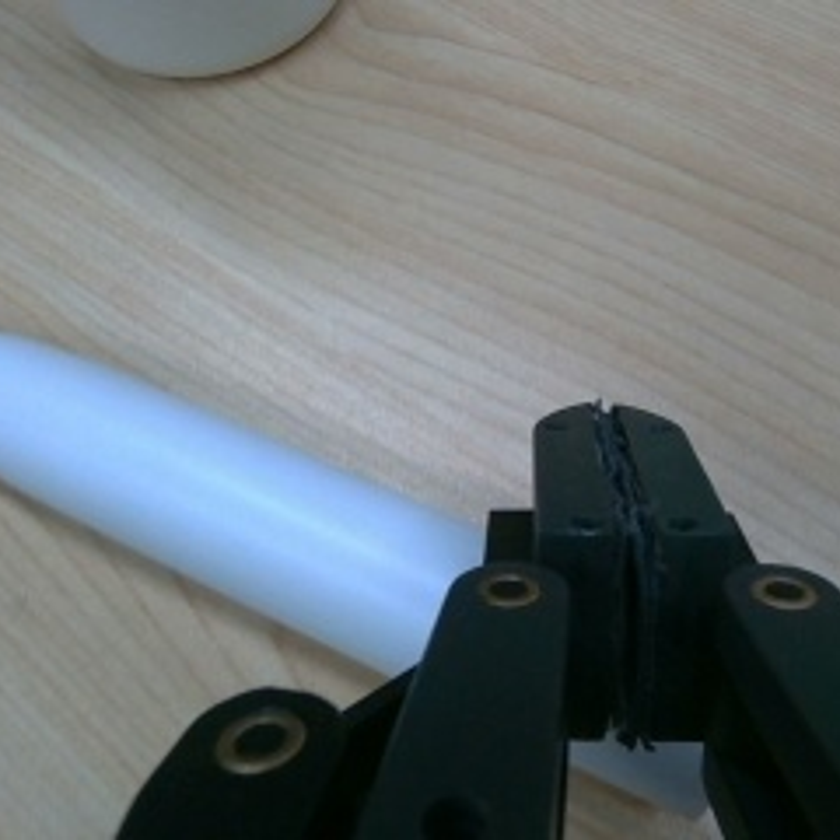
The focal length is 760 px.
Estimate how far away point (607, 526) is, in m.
0.078
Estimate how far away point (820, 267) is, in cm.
15.2
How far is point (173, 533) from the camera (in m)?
0.120
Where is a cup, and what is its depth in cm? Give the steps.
Location: (180, 40)
Edges: (78, 38), (302, 38)
Size in pixels = 302 − 78 = 224 px
Physical size ≈ 5.0 cm
Depth = focal length × physical size / size in pixels = 760 × 5.0 / 224 = 17.0 cm
